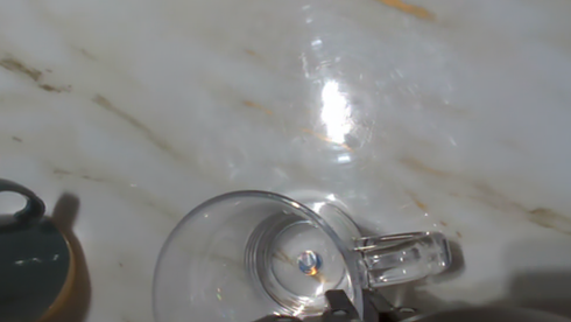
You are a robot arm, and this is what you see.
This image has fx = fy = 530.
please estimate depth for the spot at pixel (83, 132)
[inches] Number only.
15.2

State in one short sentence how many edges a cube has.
A cube has 12 edges.

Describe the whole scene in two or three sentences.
A clear mug with a handle on its right stands on a pale, marble-patterned surface, seen from above. Part of a dark greenish object with a tan edge and a loop-like handle is visible at the left edge. Dark gripper parts show at the bottom, near the mug.

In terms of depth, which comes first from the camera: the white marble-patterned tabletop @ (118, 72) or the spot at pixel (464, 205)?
spot at pixel (464, 205)

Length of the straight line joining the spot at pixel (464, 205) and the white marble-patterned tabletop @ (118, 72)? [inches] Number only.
10.0

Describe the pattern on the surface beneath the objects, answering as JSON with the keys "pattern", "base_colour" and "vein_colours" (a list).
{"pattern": "marble-like veins", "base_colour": "greyish white", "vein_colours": ["brown", "golden orange"]}

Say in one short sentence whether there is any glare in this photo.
Yes, a bright white reflection shows on the surface above the clear mug.

